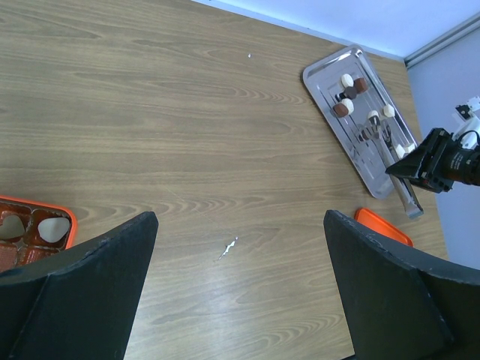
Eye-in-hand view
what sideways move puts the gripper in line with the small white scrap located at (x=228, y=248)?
Roughly 2.2 centimetres left.
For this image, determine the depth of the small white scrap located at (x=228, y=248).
That's 49.5 centimetres.
